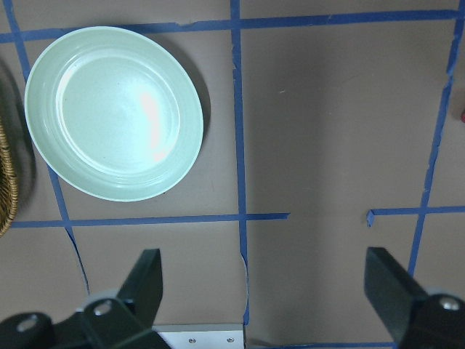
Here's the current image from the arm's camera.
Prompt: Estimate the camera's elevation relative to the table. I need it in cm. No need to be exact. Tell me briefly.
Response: It's 39 cm up.

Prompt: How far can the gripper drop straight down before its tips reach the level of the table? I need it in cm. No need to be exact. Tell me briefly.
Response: The drop is 26 cm.

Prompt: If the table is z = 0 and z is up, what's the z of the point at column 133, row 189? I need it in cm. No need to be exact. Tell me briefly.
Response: It's 2 cm up.

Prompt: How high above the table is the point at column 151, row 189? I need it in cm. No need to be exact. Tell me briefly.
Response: It's 2 cm up.

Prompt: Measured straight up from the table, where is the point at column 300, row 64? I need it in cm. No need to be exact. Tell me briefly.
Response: Its height is 0 cm.

